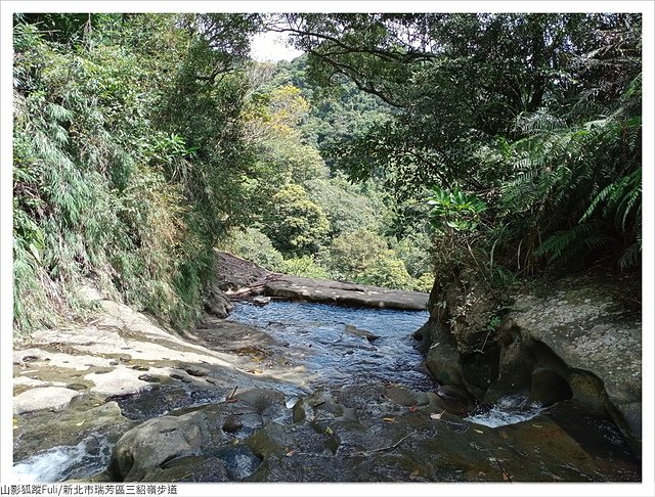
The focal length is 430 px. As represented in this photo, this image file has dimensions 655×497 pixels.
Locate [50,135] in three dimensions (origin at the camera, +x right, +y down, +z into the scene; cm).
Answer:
(-293, -120, 455)

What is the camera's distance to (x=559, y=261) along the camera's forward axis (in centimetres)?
378

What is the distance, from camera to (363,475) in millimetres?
2160

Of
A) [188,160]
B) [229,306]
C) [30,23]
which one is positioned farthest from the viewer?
[229,306]

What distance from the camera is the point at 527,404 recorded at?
10.2 ft

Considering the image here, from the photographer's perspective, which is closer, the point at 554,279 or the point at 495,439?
the point at 495,439

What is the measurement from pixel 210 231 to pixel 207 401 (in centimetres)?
479

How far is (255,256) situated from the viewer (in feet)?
57.8

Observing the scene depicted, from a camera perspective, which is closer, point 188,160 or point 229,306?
point 188,160

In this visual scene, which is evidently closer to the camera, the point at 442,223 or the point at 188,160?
the point at 442,223

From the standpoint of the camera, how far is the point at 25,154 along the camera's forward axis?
3.90 meters

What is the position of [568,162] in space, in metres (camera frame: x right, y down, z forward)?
(1.90, -0.68, 3.40)

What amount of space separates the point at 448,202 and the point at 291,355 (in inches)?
119

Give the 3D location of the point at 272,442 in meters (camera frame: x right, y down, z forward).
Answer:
(-0.31, 1.10, 2.44)

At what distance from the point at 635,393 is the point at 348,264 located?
16785mm

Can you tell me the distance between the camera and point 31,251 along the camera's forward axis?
413 centimetres

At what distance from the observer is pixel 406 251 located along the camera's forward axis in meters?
22.2

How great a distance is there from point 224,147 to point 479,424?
764cm

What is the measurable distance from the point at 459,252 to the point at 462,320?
0.74m

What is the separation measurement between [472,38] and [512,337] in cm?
374

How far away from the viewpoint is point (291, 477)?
2.13 meters

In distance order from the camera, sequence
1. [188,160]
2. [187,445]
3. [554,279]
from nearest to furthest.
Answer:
[187,445] → [554,279] → [188,160]

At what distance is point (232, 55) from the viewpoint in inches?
314
